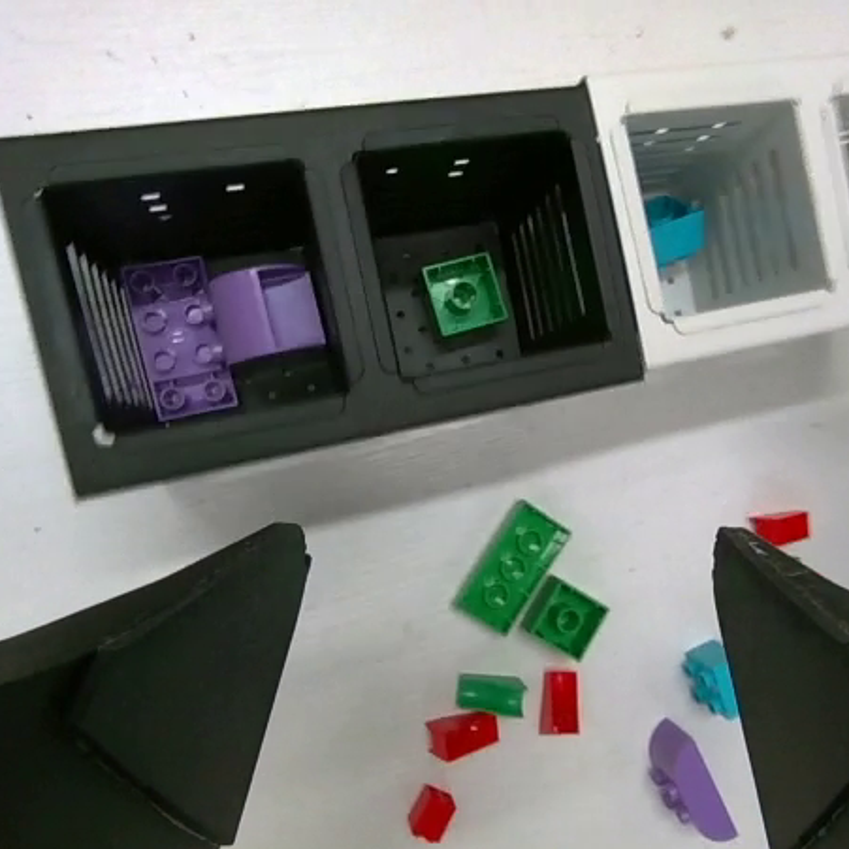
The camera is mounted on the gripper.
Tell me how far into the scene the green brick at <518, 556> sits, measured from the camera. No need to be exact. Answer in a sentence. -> The camera is 38 centimeters from the green brick at <518, 556>.
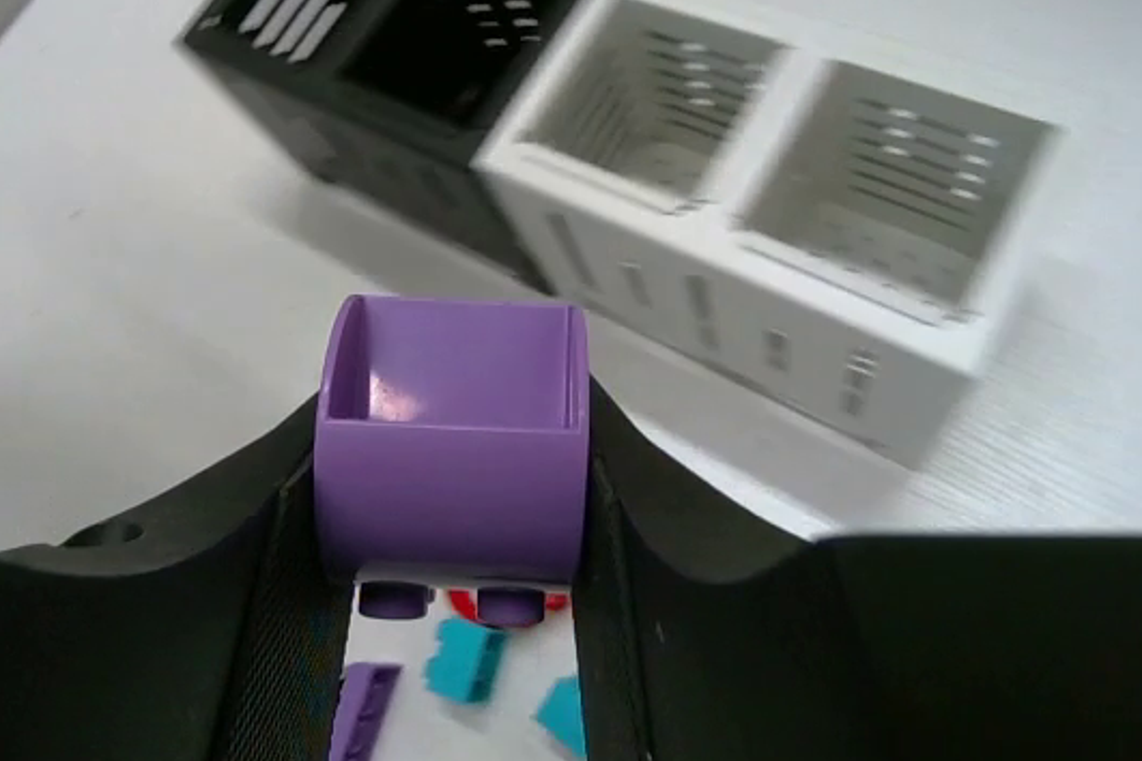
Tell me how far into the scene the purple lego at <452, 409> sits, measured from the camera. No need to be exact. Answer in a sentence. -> The camera is 11 centimeters from the purple lego at <452, 409>.
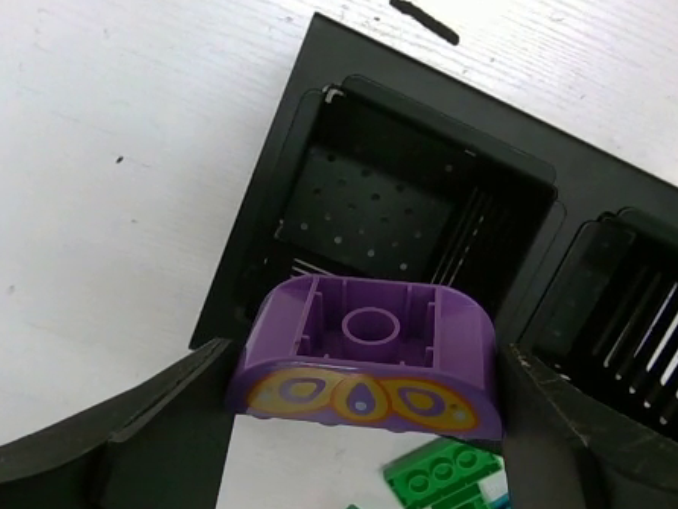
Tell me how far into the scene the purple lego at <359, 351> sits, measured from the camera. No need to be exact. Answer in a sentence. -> The camera is 13 centimeters from the purple lego at <359, 351>.
